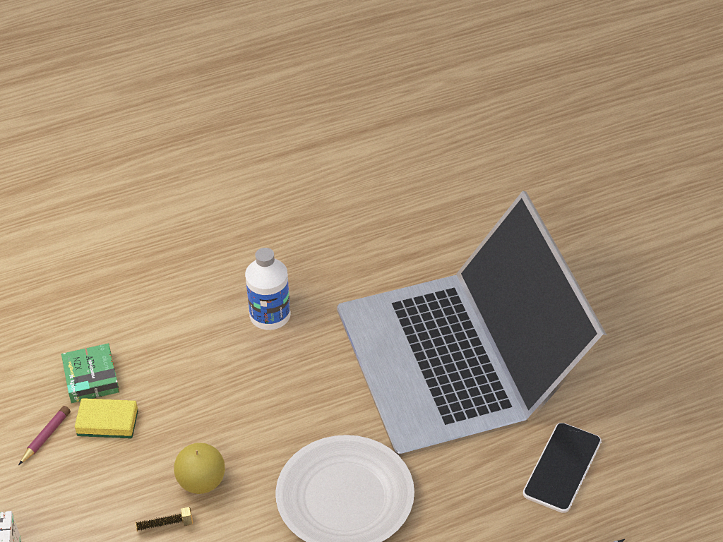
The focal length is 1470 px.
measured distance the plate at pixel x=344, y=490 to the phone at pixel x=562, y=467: 0.33 meters.
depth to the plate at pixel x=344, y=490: 2.20 meters.
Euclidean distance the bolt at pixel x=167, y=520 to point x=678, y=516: 0.75 meters.
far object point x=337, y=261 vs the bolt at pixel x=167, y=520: Point x=337, y=261.
